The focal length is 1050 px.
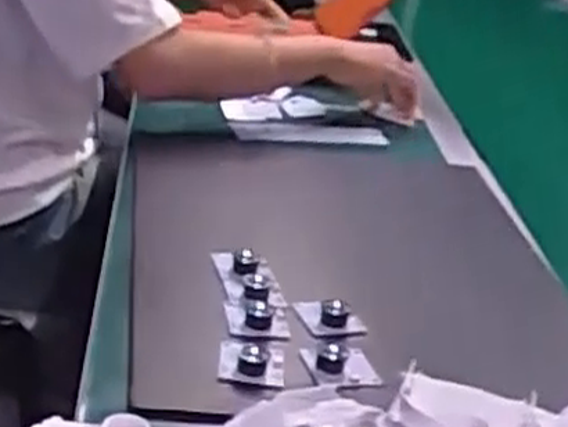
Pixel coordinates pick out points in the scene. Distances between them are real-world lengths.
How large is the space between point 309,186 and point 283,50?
143 millimetres

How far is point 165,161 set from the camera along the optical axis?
1070 millimetres

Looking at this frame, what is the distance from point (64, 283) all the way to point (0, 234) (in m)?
0.10

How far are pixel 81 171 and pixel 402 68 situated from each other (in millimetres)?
392

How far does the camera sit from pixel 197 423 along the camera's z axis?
25.56 inches

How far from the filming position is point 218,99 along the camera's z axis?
41.96 inches

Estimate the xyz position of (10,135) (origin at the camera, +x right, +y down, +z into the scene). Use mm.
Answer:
(-303, -87, 1151)

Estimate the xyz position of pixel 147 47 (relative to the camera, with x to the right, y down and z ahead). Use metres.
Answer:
(-0.132, -0.159, 1.013)

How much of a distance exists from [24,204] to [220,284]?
1.479 ft

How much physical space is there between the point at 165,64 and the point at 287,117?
0.17 metres

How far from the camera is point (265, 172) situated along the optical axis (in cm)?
106.2

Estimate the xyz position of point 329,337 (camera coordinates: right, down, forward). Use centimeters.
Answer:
(3.2, 8.9, 75.5)

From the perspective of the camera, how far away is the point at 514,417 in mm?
504

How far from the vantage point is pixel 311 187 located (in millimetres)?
1095

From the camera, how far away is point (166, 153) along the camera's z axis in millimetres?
1064

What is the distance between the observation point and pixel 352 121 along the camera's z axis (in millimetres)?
1204

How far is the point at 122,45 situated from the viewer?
100.6 centimetres
